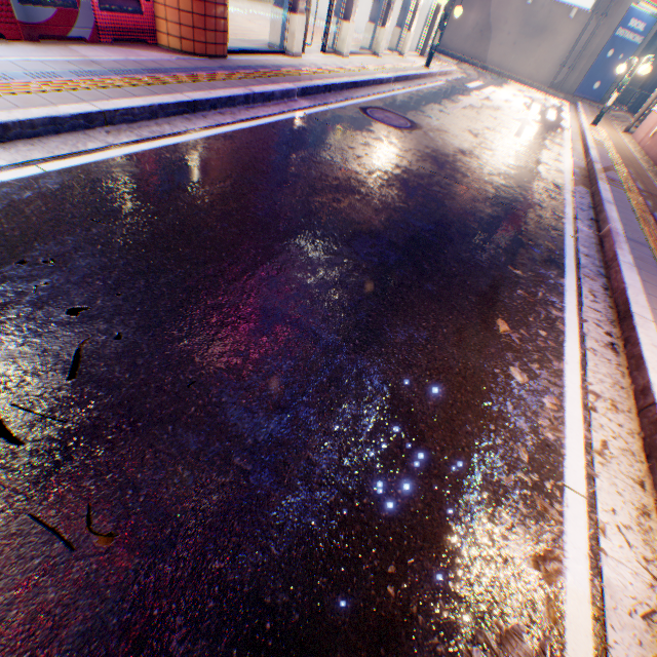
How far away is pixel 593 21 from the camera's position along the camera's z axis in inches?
766

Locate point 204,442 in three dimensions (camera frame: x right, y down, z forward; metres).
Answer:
(-0.68, 0.63, 1.81)

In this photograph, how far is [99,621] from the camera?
50.2 inches

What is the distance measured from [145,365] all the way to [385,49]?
18565 millimetres

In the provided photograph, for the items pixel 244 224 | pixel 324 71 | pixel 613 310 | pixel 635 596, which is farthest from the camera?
pixel 324 71

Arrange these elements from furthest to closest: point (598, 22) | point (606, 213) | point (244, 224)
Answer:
point (598, 22), point (606, 213), point (244, 224)

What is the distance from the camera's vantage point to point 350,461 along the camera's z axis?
1936mm

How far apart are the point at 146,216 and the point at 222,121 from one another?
288 centimetres

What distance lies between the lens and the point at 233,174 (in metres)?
3.98

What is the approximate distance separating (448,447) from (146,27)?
26.8ft

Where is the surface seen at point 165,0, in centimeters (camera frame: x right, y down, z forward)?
(-282, -569, 570)

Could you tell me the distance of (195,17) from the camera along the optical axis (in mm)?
5941

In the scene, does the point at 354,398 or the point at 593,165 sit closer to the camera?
the point at 354,398

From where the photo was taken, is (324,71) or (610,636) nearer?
(610,636)

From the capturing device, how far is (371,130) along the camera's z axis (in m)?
6.55

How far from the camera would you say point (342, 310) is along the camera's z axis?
280 cm

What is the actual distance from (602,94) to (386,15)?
20.1 m

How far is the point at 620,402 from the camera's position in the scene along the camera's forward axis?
9.25ft

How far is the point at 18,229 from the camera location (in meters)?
2.55

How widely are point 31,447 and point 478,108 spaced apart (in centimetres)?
1448

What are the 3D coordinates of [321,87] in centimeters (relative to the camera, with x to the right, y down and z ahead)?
(-15, -535, 730)

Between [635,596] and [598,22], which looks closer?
[635,596]

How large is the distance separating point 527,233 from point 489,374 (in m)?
3.28
